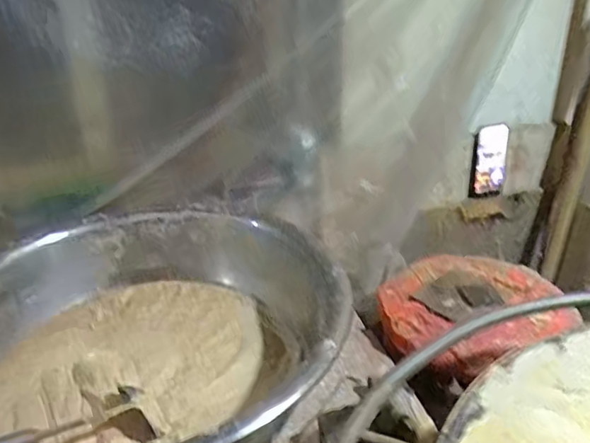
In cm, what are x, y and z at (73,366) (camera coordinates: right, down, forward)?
(-35.0, 22.9, 86.7)

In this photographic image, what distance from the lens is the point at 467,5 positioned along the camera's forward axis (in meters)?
1.054

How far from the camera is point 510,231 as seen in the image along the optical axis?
1.305 m

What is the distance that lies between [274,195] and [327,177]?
0.122m

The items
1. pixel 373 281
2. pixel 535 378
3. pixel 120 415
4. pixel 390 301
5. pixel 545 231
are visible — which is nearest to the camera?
pixel 535 378

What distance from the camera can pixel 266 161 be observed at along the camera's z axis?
112.9cm

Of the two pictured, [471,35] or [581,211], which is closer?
[471,35]

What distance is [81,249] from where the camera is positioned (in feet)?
3.361

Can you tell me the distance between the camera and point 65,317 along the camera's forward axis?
98.4cm

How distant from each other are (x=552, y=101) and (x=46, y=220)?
112.7 cm

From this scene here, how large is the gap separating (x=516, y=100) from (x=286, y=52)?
494 mm

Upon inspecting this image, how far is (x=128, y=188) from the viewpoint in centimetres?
102.7

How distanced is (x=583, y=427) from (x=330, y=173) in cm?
72.2

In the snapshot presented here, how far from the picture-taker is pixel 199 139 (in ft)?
3.445

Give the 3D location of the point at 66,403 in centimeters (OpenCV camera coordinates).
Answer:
(-33.8, 26.9, 80.7)

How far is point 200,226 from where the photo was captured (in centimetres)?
101.9

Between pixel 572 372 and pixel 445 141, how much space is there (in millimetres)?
632

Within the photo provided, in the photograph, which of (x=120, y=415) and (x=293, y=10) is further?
(x=293, y=10)

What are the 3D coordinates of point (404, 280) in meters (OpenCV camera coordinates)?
(0.205, 0.111, 1.026)

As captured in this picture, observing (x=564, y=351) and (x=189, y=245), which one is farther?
(x=189, y=245)

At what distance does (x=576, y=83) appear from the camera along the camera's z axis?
117.0 centimetres

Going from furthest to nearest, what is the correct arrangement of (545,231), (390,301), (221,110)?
(545,231) > (221,110) > (390,301)

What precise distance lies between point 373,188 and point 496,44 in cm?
36.1
